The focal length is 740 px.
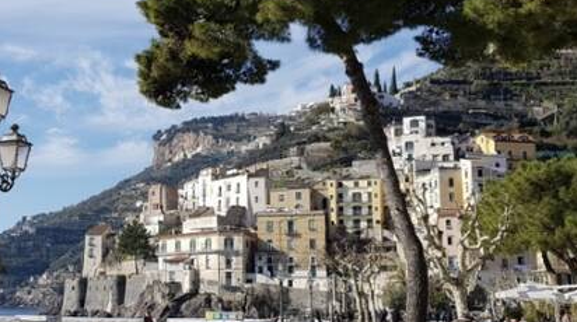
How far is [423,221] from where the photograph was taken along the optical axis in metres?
19.7

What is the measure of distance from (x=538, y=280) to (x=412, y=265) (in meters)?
51.0

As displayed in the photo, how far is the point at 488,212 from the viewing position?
46.2m

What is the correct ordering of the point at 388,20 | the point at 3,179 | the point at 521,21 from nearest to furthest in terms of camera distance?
the point at 3,179
the point at 521,21
the point at 388,20

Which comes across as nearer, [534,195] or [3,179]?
[3,179]

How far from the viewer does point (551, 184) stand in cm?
4128

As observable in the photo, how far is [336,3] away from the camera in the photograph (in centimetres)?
1300

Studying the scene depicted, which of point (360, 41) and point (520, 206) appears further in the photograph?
point (520, 206)

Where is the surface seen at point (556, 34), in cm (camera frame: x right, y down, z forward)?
(418, -198, 1207)

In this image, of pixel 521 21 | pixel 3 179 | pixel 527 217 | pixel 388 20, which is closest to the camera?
pixel 3 179

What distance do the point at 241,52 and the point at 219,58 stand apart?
524mm

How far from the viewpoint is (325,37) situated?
14114mm

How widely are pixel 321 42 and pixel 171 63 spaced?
3099 millimetres

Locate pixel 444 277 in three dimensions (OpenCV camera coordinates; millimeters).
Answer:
(3664, 2762, 17690)

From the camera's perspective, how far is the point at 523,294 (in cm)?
2812

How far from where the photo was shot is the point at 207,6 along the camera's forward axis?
568 inches

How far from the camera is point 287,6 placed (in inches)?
507

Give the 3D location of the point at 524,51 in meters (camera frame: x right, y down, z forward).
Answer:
(3.89, -1.81, 12.71)

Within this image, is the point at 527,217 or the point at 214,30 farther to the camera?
the point at 527,217

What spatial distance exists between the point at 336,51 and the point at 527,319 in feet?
95.4

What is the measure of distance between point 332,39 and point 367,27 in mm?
745

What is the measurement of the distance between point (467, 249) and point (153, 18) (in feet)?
31.0

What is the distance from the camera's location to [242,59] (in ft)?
50.1
